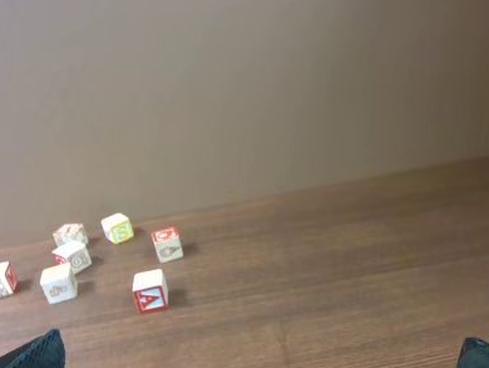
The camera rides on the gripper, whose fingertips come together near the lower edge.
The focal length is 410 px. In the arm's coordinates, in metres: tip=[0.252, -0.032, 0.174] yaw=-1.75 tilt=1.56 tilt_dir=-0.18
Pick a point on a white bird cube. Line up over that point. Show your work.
White bird cube: at (59, 281)
Going straight down, the gripper lands: below the image
Error right in the image ~ -0.247 m
Error up in the image ~ 0.297 m
Image right, in the arm's axes = (cos(yaw), sin(yaw)) = (cos(-1.75), sin(-1.75)) = (-0.178, -0.984)
Image up, in the arm's axes = (-sin(yaw), cos(yaw)) = (0.984, -0.178)
Move = error right * image right + error up * image up = -0.247 * (-0.178, -0.984) + 0.297 * (0.984, -0.178) = (0.336, 0.190) m
New position = tip + move = (0.252, -0.032) + (0.336, 0.190) = (0.588, 0.158) m
Length of the move = sqrt(0.336**2 + 0.190**2) = 0.386 m
Already lined up (within 0.02 m)? 0.386 >= 0.02, so no
